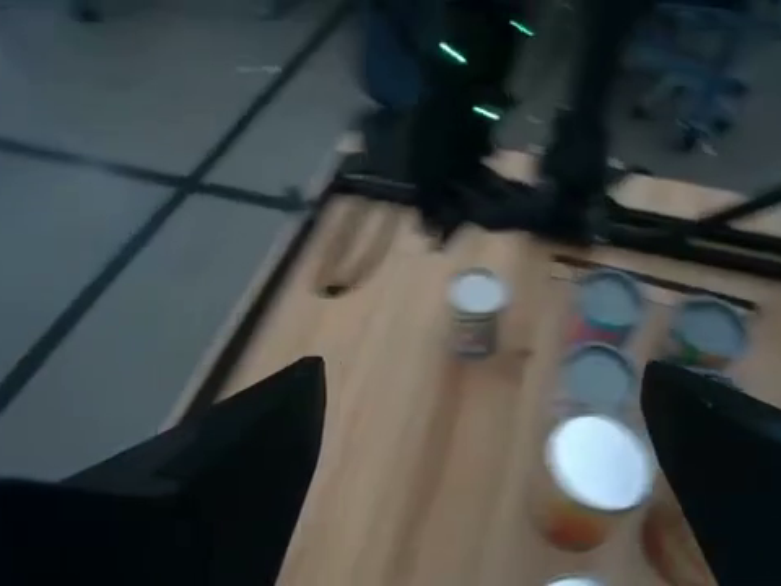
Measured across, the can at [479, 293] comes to 0.053 m.
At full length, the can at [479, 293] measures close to 0.111 m.
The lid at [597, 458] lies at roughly 0.338 m from the camera.
